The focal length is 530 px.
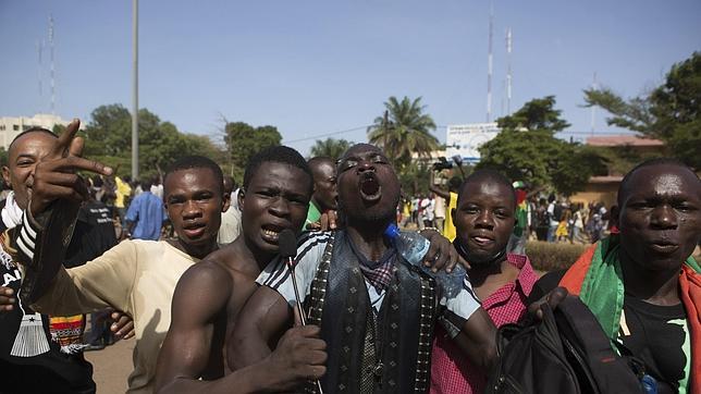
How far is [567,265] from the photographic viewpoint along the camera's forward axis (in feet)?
39.6

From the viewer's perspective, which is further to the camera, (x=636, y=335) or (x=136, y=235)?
(x=136, y=235)

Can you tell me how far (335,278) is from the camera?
193cm

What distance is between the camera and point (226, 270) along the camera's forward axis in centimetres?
206

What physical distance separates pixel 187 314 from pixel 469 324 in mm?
1033

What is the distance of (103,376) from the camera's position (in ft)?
18.3

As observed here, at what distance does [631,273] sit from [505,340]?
648mm

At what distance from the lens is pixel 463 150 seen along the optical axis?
51938 mm

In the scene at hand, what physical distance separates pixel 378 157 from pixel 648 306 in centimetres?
122

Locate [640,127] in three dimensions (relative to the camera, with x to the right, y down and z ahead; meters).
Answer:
(12.85, -3.06, 23.55)

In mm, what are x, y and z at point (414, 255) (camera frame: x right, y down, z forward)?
(245, 224, 2045)

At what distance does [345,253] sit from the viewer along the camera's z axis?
1987mm

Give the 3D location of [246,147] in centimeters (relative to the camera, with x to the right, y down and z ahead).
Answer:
(-1025, -488, 5241)

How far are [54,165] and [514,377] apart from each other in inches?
64.0

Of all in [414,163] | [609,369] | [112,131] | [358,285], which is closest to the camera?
[609,369]

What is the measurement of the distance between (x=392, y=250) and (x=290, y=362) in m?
0.72

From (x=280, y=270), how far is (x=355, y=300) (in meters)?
0.29

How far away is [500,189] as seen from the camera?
2.68m

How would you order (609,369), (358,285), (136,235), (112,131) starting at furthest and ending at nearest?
(112,131), (136,235), (358,285), (609,369)

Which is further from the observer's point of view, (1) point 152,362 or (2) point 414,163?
(2) point 414,163

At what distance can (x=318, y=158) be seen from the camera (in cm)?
491

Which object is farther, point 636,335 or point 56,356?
point 56,356

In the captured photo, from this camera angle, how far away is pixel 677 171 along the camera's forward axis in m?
2.03
